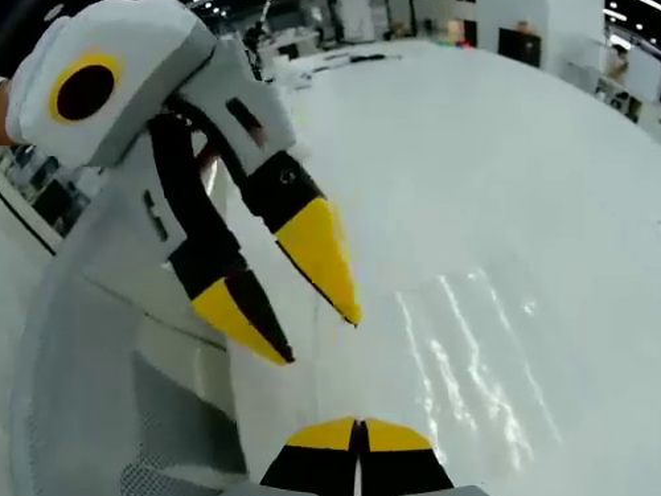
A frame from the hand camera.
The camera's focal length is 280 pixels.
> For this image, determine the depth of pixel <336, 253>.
It's roughly 103 mm from the lens.
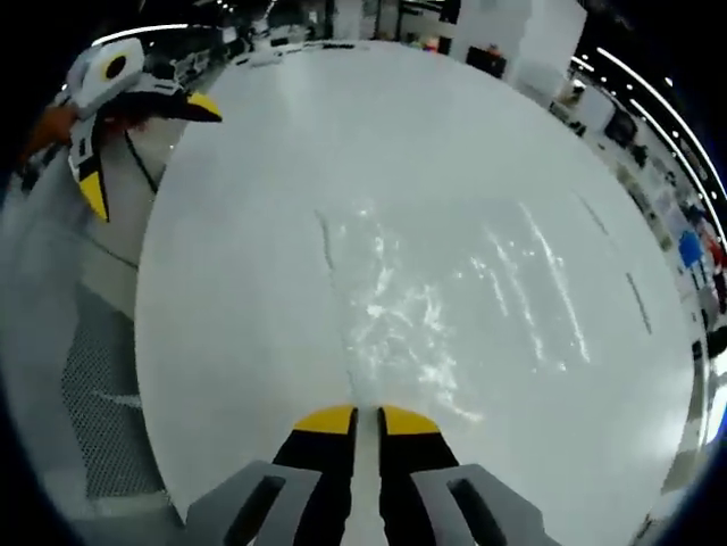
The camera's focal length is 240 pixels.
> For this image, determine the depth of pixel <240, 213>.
It's roughly 174 mm from the lens.
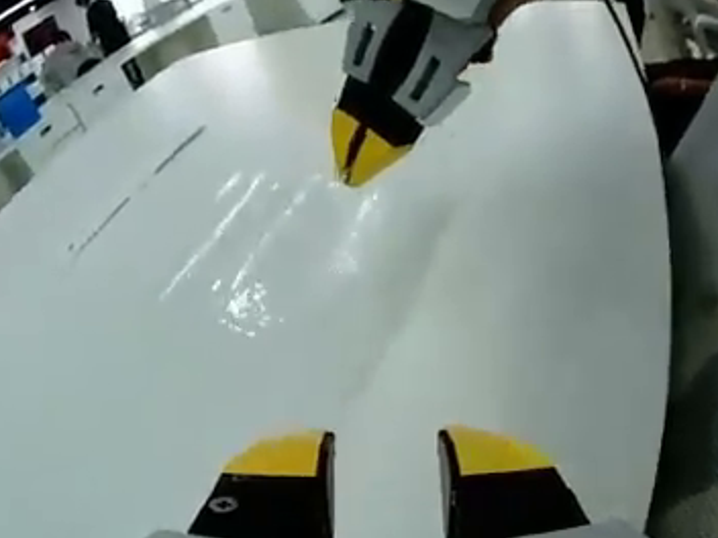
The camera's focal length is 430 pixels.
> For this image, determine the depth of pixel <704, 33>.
It's roughly 908 mm from the lens.
